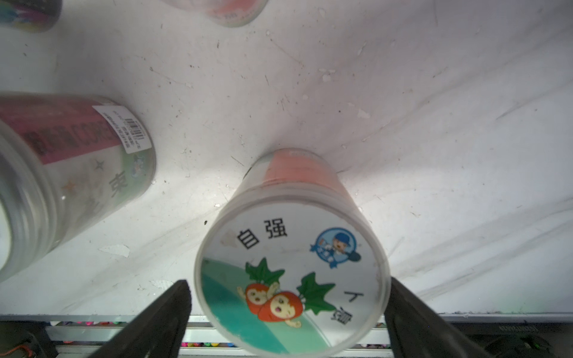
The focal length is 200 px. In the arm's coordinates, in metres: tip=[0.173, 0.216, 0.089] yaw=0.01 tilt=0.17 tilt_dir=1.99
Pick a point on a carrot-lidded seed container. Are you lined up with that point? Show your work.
Carrot-lidded seed container: pixel (288, 241)
Spot straight below the gripper: (284, 289)
Offset right in the picture ≈ 0.001 m
Offset up in the picture ≈ 0.032 m
Picture right, in the arm's axes = (cos(yaw), sin(yaw)) = (cos(0.01), sin(0.01)) = (1.000, 0.010)
Picture up, in the arm's axes = (-sin(yaw), cos(yaw)) = (-0.010, 1.000)
Move = offset right × picture right + offset up × picture up = 0.001 × (1.000, 0.010) + 0.032 × (-0.010, 1.000) = (0.001, 0.032) m
Target = tip + move = (0.173, 0.216) + (0.001, 0.032) = (0.174, 0.248) m
Distance to move = √(0.001² + 0.032²) = 0.032 m
Lined up (within 0.02 m)? 0.032 ≥ 0.02, so no
